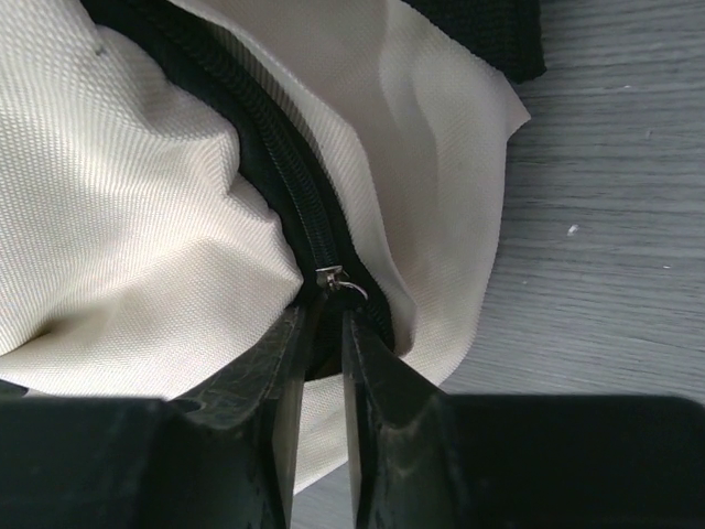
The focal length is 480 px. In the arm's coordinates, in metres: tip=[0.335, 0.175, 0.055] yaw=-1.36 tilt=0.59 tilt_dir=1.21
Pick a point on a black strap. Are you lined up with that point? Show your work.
Black strap: pixel (491, 27)
Where the gripper would land: (321, 320)
Offset right in the image ≈ 0.031 m
Offset up in the image ≈ 0.081 m
Image right, in the arm's axes = (cos(yaw), sin(yaw)) = (cos(-1.36), sin(-1.36)) = (0.209, -0.978)
Image up, in the arm's axes = (-sin(yaw), cos(yaw)) = (0.978, 0.209)
Move = offset right × image right + offset up × image up = 0.031 × (0.209, -0.978) + 0.081 × (0.978, 0.209) = (0.086, -0.013) m
New position = tip + move = (0.335, 0.175) + (0.086, -0.013) = (0.421, 0.162) m
Distance to move = √(0.086² + (-0.013)²) = 0.087 m
Lined up (within 0.02 m)? 0.087 ≥ 0.02, so no
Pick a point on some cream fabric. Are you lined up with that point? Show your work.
Cream fabric: pixel (73, 237)
Where the gripper would land: (321, 320)
Offset right in the image ≈ -0.060 m
Offset up in the image ≈ 0.029 m
Image right, in the arm's axes = (cos(yaw), sin(yaw)) = (cos(-1.36), sin(-1.36)) = (0.209, -0.978)
Image up, in the arm's axes = (-sin(yaw), cos(yaw)) = (0.978, 0.209)
Move = offset right × image right + offset up × image up = -0.060 × (0.209, -0.978) + 0.029 × (0.978, 0.209) = (0.016, 0.065) m
New position = tip + move = (0.335, 0.175) + (0.016, 0.065) = (0.351, 0.240) m
Distance to move = √(0.016² + 0.065²) = 0.067 m
Lined up (within 0.02 m)? 0.067 ≥ 0.02, so no
